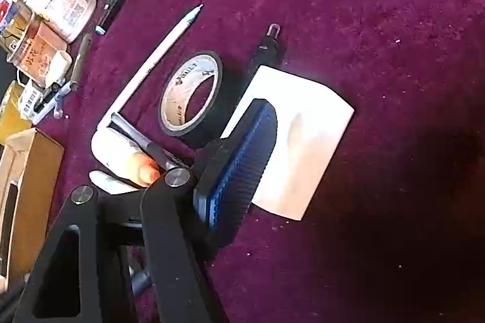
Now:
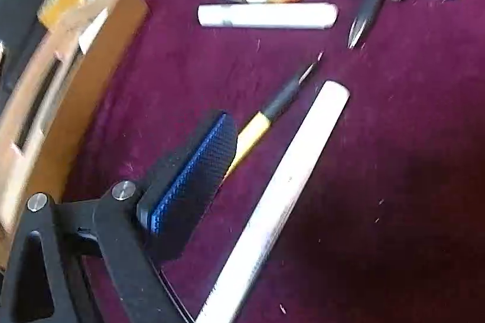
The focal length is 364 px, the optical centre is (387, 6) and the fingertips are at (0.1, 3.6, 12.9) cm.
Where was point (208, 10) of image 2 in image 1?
[95, 175]
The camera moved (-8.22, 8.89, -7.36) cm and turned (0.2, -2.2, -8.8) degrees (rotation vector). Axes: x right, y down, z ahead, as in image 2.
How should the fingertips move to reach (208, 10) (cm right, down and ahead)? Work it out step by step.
Same point in image 1: (95, 175)
Lens distortion: too large to triangulate
Estimated depth ≈ 26.2 cm
Right of the camera ≈ -14.1 cm
Down from the camera ≈ 0.4 cm
Offset = (right, down, depth) − fingertips = (-14.1, 0.4, 26.2) − (0.1, 3.6, 12.9) = (-14.2, -3.2, 13.3) cm
Would closing now pinch that exact spot? no
